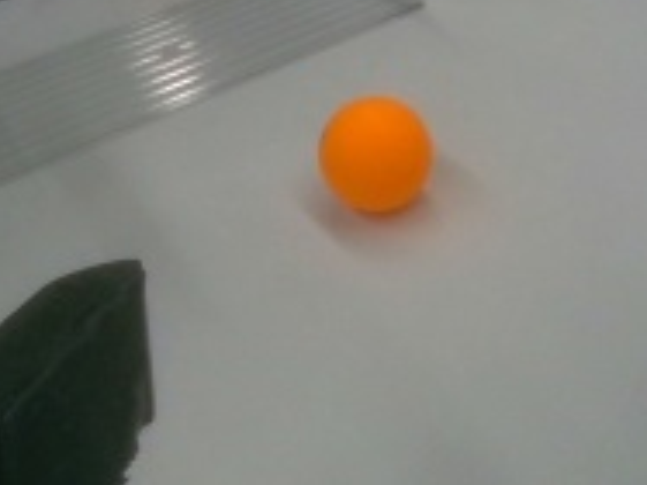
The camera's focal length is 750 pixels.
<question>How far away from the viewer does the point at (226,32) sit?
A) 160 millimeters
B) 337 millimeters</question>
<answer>B</answer>
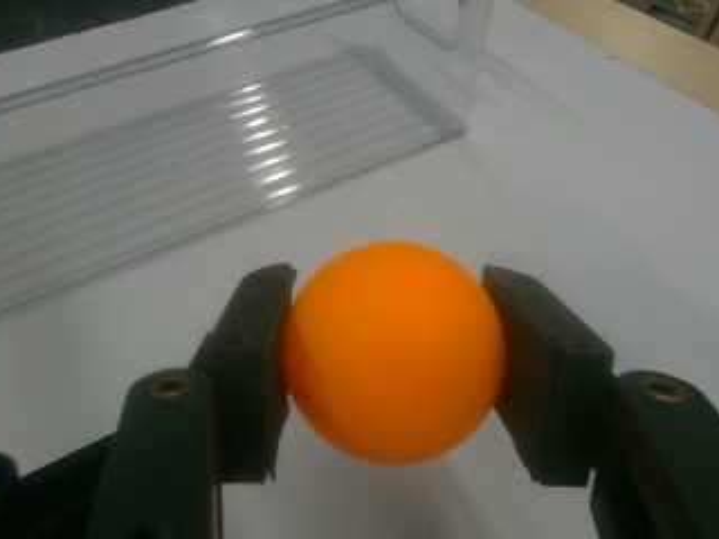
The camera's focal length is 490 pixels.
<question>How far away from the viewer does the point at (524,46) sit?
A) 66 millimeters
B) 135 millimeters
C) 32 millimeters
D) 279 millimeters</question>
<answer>D</answer>
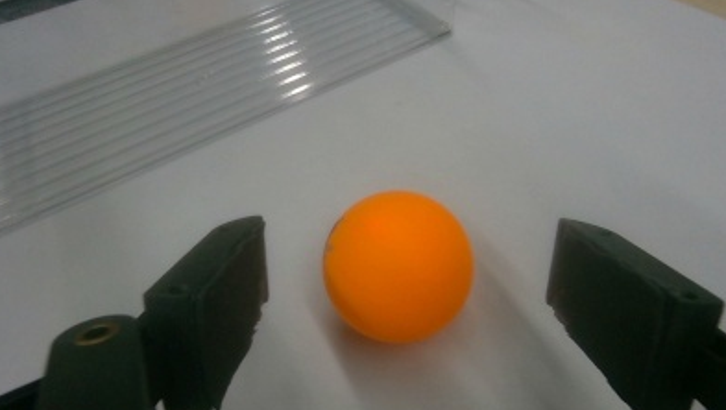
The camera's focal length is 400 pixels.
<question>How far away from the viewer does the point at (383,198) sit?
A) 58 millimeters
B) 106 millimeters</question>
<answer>B</answer>
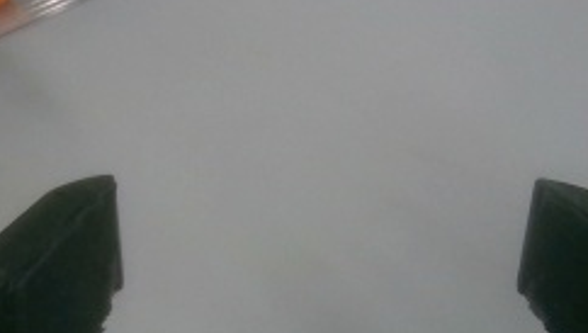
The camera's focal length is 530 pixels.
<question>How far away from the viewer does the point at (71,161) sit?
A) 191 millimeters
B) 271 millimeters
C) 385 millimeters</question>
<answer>B</answer>
